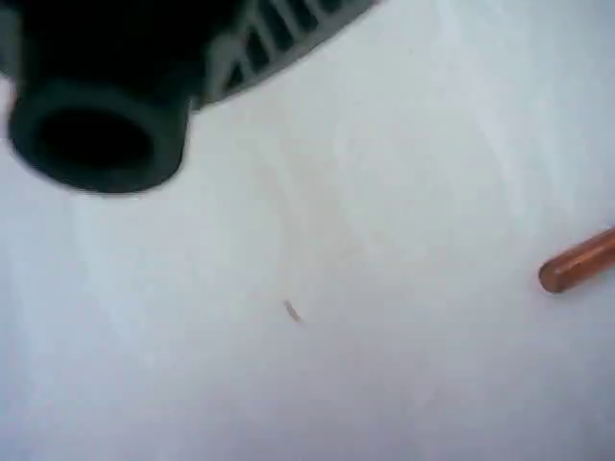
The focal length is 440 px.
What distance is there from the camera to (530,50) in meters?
0.201

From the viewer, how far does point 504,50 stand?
0.203 meters

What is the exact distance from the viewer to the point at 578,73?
0.659ft

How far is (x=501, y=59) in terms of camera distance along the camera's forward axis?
0.670 ft

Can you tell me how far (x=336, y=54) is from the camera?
0.215 metres

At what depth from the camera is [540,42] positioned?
19.9cm

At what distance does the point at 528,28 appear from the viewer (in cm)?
19.8

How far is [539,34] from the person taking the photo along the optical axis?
0.651 feet
